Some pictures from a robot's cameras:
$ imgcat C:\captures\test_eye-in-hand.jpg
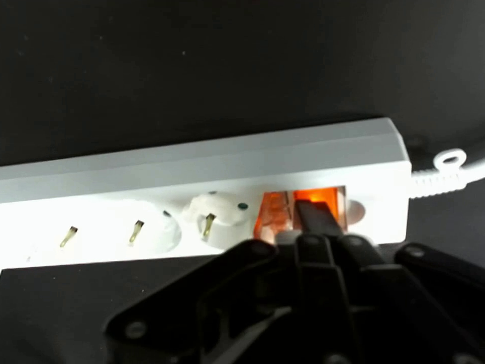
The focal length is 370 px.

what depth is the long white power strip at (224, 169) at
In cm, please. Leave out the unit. 17.4
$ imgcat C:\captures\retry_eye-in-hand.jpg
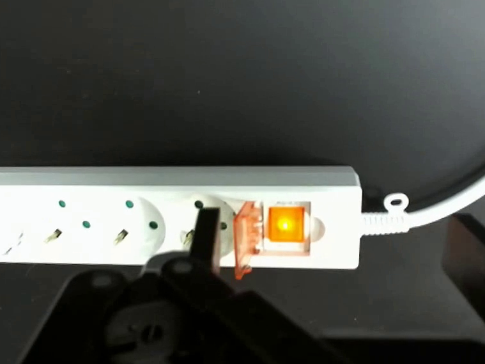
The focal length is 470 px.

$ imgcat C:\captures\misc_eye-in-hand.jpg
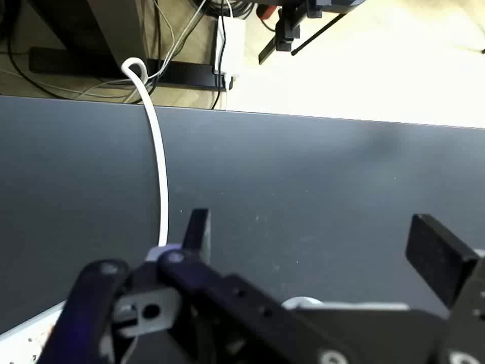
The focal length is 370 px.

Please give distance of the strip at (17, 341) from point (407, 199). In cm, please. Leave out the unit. 52.3
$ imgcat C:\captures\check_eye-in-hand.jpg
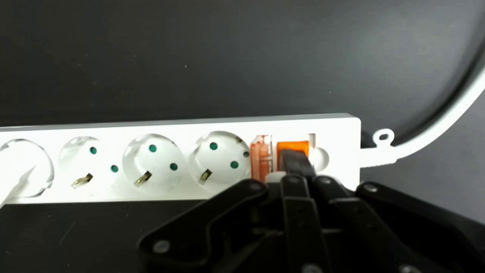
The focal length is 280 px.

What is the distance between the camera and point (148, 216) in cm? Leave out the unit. 22.8
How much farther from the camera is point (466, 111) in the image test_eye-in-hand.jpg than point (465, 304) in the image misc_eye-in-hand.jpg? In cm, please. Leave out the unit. 8.8
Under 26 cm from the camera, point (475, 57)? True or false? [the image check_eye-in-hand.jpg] True.
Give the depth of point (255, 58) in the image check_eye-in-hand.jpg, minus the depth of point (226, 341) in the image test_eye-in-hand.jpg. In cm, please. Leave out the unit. 9.3
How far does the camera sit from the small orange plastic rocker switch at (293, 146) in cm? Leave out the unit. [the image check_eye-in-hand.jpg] 17.3
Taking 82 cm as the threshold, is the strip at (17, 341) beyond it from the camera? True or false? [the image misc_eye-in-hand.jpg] False.
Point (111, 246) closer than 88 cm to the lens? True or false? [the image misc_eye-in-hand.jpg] True.
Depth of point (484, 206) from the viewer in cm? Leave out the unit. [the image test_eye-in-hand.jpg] 21.3
